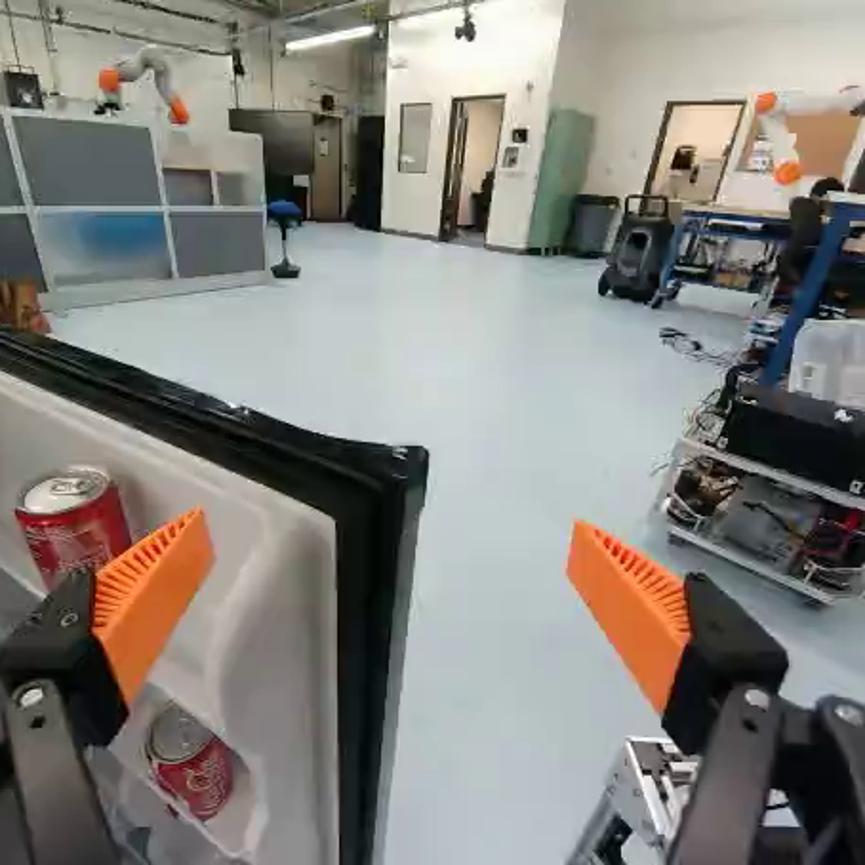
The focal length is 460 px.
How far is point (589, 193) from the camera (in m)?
6.34
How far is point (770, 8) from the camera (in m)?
4.62
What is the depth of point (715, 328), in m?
3.78
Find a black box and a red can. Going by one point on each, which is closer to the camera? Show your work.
Black box: pixel (820, 441), depth ≈ 106.7 cm
Red can: pixel (69, 511), depth ≈ 26.0 cm
Compare the depths: 26.0 < 106.7
Closer: red can
